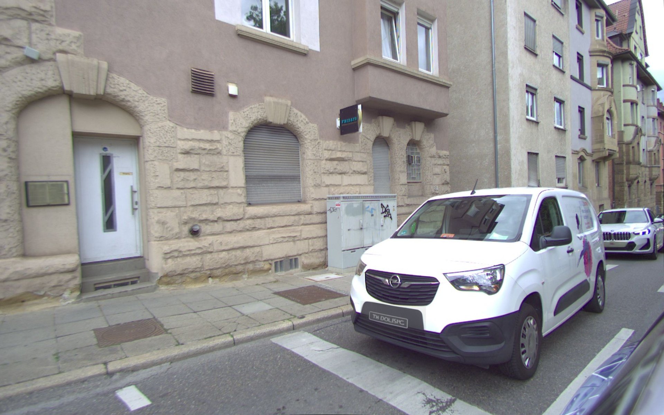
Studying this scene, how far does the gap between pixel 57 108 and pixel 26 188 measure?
1.22m

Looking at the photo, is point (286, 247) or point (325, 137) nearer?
point (286, 247)

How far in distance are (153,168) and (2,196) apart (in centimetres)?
193

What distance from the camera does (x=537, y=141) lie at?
16.6m

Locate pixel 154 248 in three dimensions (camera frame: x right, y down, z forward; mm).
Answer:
(-2907, 728, 5757)

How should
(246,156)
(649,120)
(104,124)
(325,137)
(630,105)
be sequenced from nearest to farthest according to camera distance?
(104,124) < (246,156) < (325,137) < (630,105) < (649,120)

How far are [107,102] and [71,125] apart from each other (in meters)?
0.67

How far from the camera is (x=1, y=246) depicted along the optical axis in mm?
4590

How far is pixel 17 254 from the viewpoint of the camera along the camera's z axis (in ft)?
15.5

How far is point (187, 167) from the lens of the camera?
20.3 feet

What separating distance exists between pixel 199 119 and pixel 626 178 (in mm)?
35839

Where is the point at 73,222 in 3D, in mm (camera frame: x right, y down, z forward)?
(-3865, 284, 5228)

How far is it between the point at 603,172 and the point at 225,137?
2858cm

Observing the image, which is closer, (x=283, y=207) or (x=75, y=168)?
(x=75, y=168)

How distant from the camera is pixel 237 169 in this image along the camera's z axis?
6.80 meters

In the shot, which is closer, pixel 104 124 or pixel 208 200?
pixel 104 124

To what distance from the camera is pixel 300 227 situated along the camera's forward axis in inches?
301

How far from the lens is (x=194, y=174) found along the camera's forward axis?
6250 mm

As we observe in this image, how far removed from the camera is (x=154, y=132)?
5.83 meters

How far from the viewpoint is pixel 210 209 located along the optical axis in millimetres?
6421

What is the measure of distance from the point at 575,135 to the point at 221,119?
71.6ft

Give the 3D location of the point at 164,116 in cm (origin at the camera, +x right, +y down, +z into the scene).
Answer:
(-284, -146, 596)

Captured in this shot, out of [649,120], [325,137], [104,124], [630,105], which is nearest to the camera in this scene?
[104,124]
